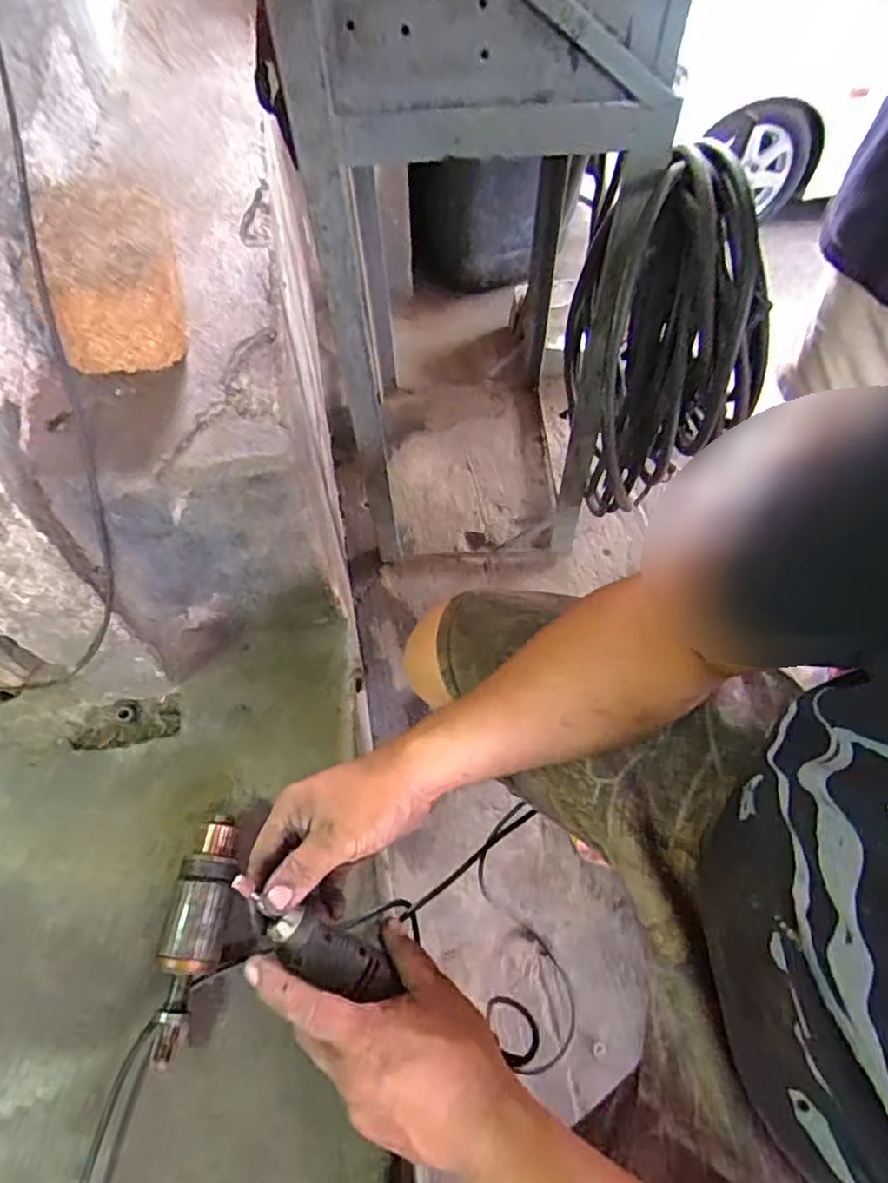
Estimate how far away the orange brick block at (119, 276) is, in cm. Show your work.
Opposite edges: (91, 175), (130, 374)
True size ≈ 16.9 cm
Size in pixels = √((130 − 91)² + (374 − 175)²) = 203 px
Focal length ≈ 620 px
Depth = focal length × true size / size in pixels = 620 × 16.9 / 203 = 51.6 cm
